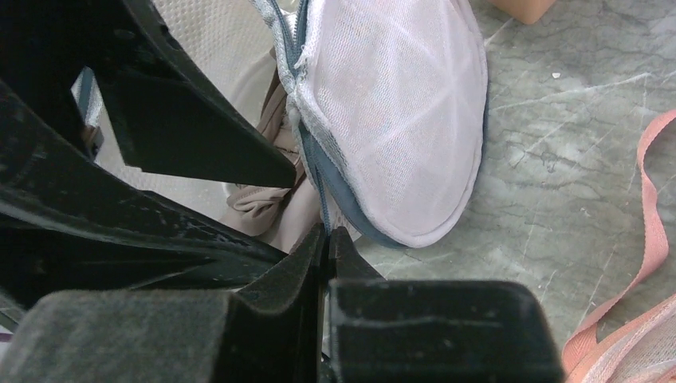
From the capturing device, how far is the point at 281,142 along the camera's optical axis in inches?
10.30

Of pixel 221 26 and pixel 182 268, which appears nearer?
pixel 182 268

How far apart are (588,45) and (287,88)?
200 millimetres

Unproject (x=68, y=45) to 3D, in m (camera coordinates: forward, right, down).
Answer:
(0.106, -0.086, -0.045)

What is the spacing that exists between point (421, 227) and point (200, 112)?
10.9cm

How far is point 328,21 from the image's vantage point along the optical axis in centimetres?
12.5

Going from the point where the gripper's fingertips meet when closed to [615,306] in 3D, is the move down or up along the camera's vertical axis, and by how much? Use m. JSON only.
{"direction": "down", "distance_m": 0.048}

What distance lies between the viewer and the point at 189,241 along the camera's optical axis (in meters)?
0.099

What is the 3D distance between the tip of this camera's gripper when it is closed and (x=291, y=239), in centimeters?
7.9

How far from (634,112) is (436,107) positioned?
132mm

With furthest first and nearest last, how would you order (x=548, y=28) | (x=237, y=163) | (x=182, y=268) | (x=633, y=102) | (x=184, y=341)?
(x=548, y=28) > (x=633, y=102) > (x=237, y=163) > (x=182, y=268) > (x=184, y=341)

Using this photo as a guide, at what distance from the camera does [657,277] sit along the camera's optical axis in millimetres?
190

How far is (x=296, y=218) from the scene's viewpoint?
0.735ft

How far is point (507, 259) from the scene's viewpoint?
222 mm

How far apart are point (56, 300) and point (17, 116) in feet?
0.175

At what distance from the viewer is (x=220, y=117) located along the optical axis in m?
0.135

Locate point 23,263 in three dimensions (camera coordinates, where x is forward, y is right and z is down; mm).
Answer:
(87, -82, 19)

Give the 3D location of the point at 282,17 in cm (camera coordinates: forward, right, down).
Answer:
(13.2, -2.4, -6.6)

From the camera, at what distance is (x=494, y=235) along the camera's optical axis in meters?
0.226

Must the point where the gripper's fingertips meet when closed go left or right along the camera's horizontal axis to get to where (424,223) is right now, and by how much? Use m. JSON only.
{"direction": "right", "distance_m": 0.044}

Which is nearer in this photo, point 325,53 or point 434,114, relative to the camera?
point 325,53

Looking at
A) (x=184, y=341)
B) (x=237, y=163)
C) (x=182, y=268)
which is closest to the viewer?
(x=184, y=341)

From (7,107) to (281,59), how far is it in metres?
0.083

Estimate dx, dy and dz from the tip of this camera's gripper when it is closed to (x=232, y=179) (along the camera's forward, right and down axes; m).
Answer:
(0.013, -0.047, -0.024)

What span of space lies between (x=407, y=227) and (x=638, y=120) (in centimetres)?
15.9

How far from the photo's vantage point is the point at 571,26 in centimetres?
21.7

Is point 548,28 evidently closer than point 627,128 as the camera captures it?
No
